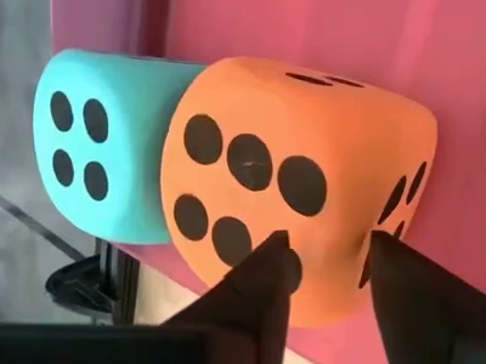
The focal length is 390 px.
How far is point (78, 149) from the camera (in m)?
0.161
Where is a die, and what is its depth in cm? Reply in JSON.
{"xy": [108, 95], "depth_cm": 14.5}
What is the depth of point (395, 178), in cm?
11.6
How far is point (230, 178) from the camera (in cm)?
11.8
